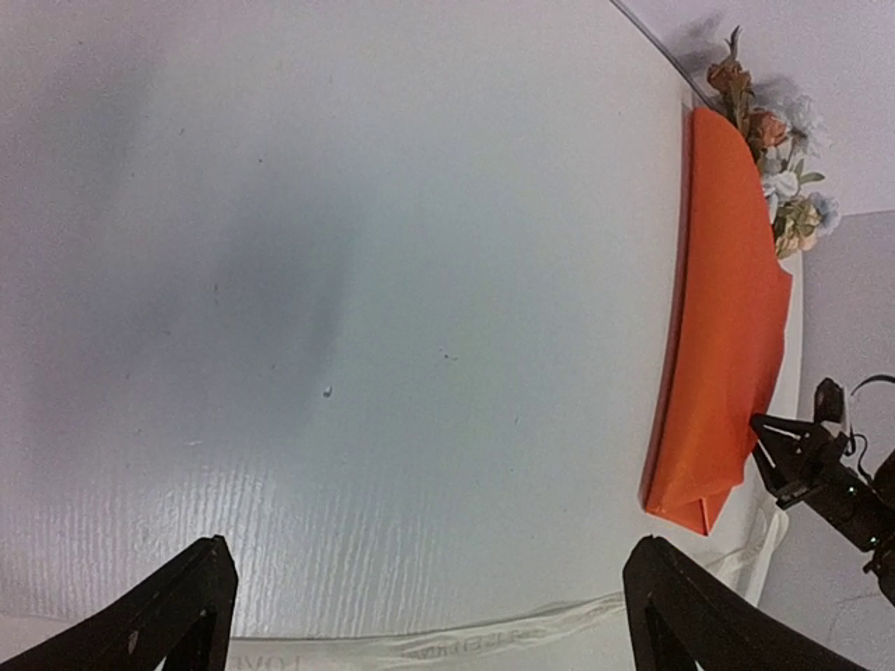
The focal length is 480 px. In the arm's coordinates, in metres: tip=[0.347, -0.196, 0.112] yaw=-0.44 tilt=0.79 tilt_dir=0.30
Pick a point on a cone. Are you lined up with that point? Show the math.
Cone: at (727, 350)
Where the gripper would land, going straight down: (278, 466)
Error right in the picture ≈ 0.336 m
Error up in the picture ≈ 0.047 m
Picture right, in the arm's axes = (cos(yaw), sin(yaw)) = (cos(-0.44), sin(-0.44)) = (0.905, -0.426)
Picture up, in the arm's axes = (-sin(yaw), cos(yaw)) = (0.426, 0.905)
Move = error right × picture right + error up × picture up = 0.336 × (0.905, -0.426) + 0.047 × (0.426, 0.905) = (0.324, -0.101) m
Target = tip + move = (0.347, -0.196) + (0.324, -0.101) = (0.671, -0.297) m
Distance to move = √(0.324² + (-0.101)²) = 0.339 m
Lined up (within 0.02 m)? 0.339 ≥ 0.02, so no
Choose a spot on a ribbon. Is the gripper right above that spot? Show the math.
Ribbon: at (490, 640)
Where the gripper would land, going straight down: (278, 466)
Error right in the picture ≈ 0.117 m
Error up in the picture ≈ -0.127 m
Picture right, in the arm's axes = (cos(yaw), sin(yaw)) = (cos(-0.44), sin(-0.44)) = (0.905, -0.426)
Picture up, in the arm's axes = (-sin(yaw), cos(yaw)) = (0.426, 0.905)
Move = error right × picture right + error up × picture up = 0.117 × (0.905, -0.426) + (-0.127) × (0.426, 0.905) = (0.052, -0.165) m
Target = tip + move = (0.347, -0.196) + (0.052, -0.165) = (0.399, -0.361) m
Distance to move = √(0.052² + (-0.165)²) = 0.173 m
Lined up (within 0.02 m)? 0.173 ≥ 0.02, so no
